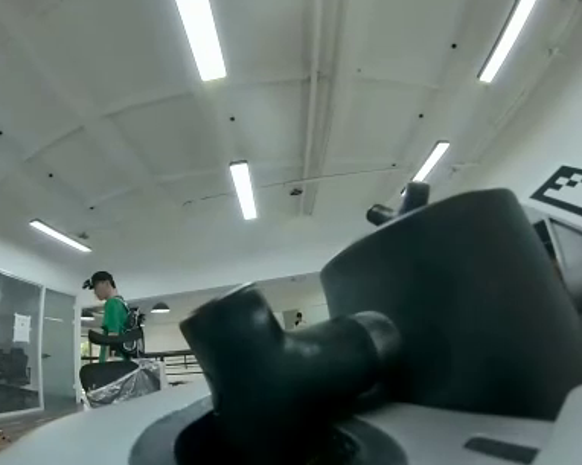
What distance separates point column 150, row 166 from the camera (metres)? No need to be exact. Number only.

3.1

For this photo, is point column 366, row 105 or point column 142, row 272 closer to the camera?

point column 366, row 105

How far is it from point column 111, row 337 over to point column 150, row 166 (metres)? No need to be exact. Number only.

2.9

